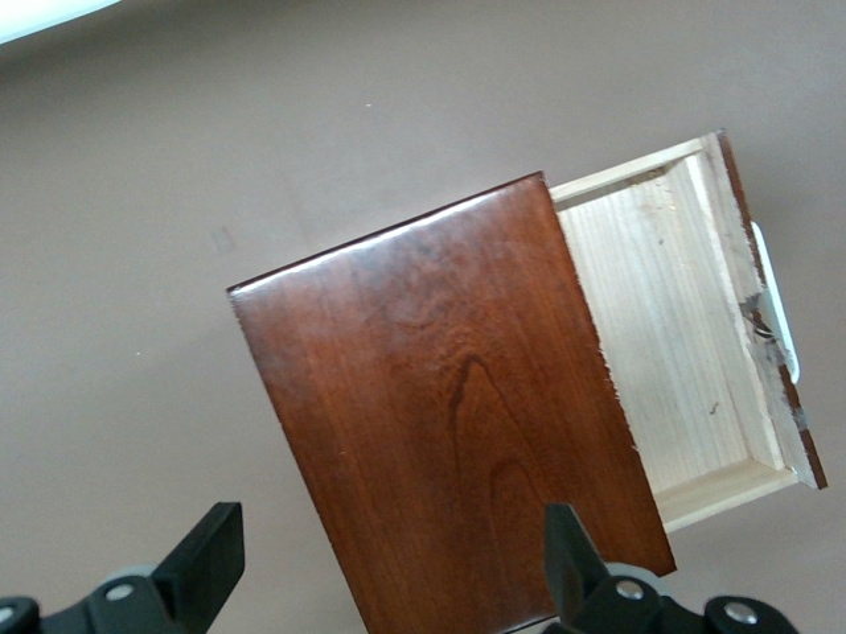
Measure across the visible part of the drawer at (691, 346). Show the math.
Physical size ~ 32.5 cm
Endpoints: (637, 161), (738, 504)
Apparent size = sqrt((738 - 637)**2 + (504 - 161)**2) = 358 px
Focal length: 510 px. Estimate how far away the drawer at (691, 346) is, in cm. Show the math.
Depth = focal length * physical size / apparent size = 510 * 32.5 / 358 = 46.3 cm
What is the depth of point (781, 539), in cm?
63.6
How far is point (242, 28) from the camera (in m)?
0.57
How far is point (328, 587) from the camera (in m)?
0.63
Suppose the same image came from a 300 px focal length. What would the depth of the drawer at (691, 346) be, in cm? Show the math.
Depth = focal length * physical size / apparent size = 300 * 32.5 / 358 = 27.2 cm
